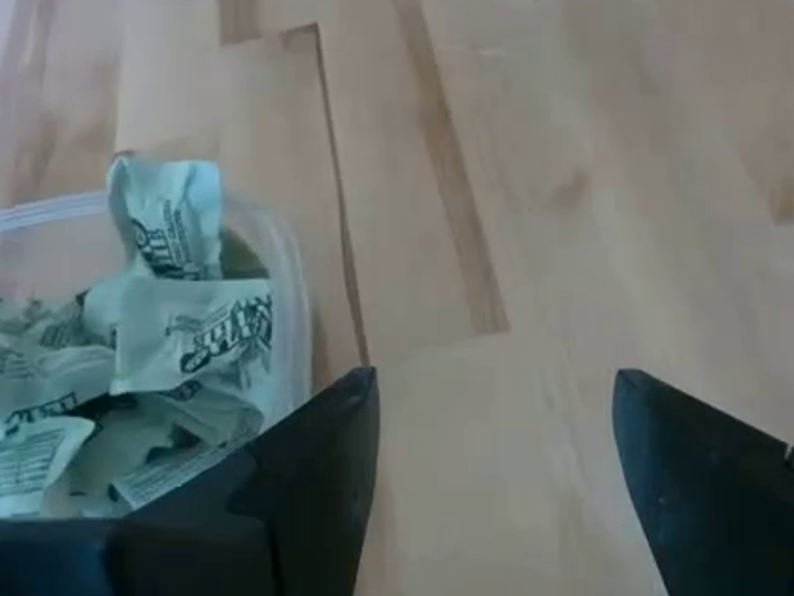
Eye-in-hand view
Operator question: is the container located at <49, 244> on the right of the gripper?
No
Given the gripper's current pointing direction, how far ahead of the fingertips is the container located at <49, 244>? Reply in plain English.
Estimated 11.7 cm.
